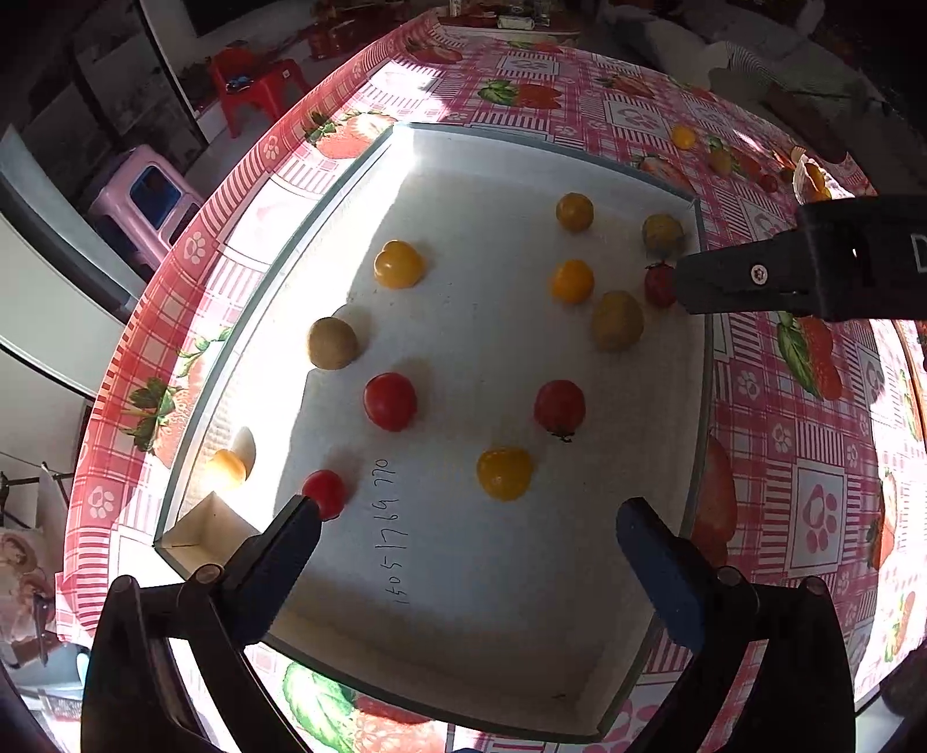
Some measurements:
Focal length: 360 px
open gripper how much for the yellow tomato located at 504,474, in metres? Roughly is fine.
0.02
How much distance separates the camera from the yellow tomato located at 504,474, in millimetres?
135
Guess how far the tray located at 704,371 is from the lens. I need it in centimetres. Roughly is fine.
13
